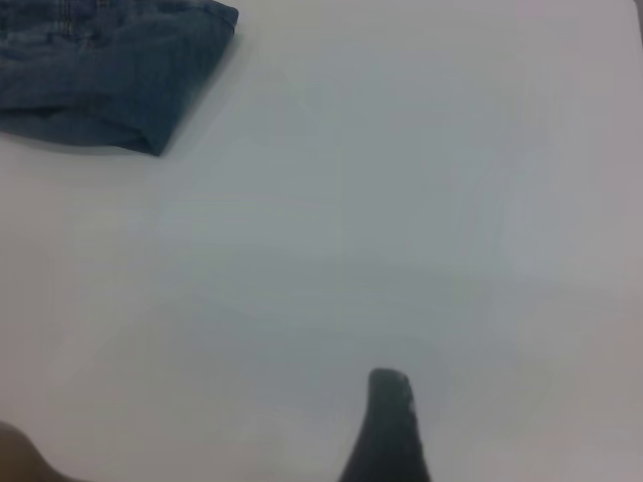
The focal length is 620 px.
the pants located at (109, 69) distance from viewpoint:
53 centimetres
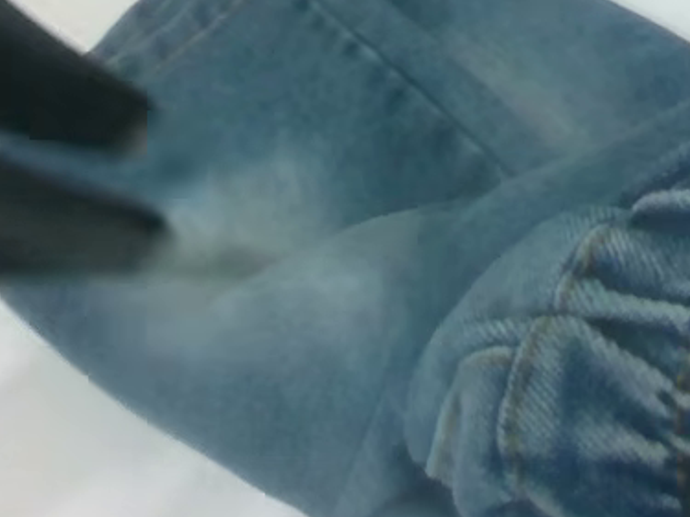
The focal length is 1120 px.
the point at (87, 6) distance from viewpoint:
51 centimetres
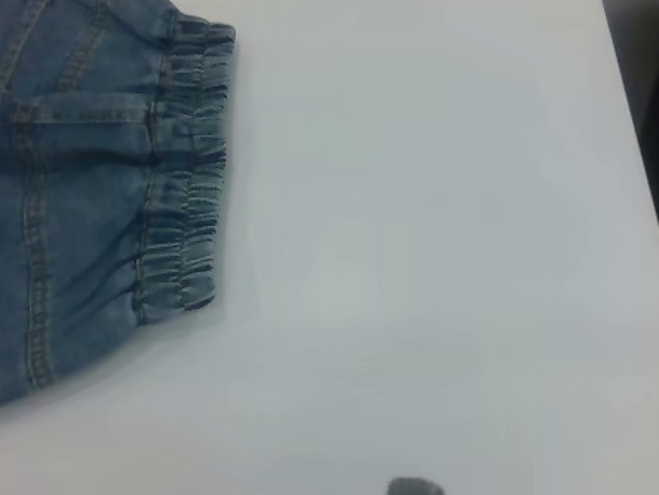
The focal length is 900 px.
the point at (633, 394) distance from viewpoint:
43 centimetres
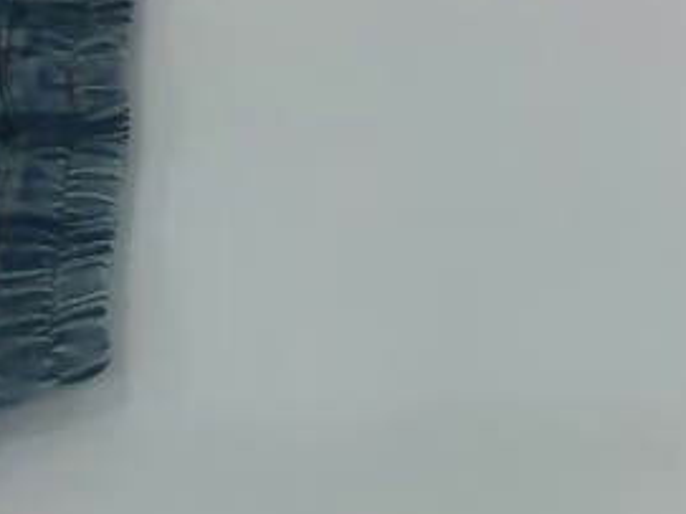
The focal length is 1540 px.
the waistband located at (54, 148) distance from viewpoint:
51 centimetres
